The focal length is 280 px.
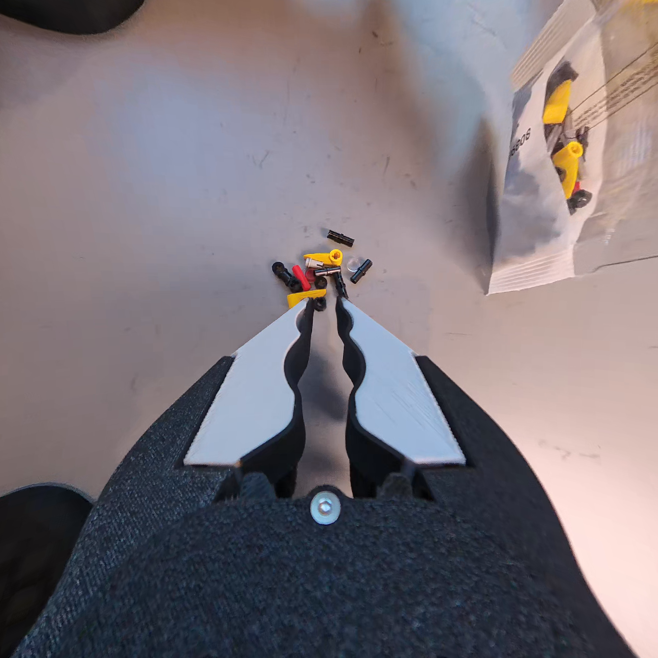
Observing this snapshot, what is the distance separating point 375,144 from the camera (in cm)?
17.5

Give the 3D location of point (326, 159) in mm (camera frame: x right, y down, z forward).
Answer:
(-2, -107, 173)

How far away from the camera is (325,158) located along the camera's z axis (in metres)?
0.173

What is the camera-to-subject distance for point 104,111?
0.177 meters

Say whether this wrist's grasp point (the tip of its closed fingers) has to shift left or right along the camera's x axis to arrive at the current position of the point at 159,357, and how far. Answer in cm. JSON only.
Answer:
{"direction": "left", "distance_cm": 9.6}

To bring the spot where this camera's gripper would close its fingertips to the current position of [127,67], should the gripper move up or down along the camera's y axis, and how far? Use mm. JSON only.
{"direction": "up", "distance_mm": 157}

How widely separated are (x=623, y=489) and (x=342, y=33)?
0.322m

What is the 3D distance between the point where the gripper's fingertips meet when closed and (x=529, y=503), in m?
0.116

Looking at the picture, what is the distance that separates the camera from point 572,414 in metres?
0.153

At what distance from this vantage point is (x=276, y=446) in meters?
0.067

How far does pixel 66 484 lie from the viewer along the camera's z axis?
0.147m

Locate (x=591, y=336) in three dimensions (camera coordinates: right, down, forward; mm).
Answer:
(150, 4, 159)

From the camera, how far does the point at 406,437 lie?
69 millimetres

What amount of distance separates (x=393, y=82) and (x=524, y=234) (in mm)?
134

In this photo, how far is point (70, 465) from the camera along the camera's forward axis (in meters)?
0.148

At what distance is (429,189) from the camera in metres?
0.171

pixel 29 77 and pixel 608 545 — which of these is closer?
pixel 608 545

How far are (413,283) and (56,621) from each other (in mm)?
167

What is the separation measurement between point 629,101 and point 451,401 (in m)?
0.135

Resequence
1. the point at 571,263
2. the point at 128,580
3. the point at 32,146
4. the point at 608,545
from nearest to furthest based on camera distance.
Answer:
the point at 128,580 → the point at 571,263 → the point at 608,545 → the point at 32,146

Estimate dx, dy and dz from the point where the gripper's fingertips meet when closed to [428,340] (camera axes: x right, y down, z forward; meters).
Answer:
(0.057, 0.021, 0.006)

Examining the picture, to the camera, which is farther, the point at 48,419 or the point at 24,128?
the point at 24,128

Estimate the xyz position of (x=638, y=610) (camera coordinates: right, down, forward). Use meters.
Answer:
(0.157, 0.142, 0.139)

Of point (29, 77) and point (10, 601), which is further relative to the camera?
point (29, 77)

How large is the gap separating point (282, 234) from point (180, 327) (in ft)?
0.264

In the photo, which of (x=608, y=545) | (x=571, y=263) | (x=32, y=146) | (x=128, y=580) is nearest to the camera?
(x=128, y=580)

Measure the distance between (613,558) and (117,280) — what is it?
31.0 centimetres
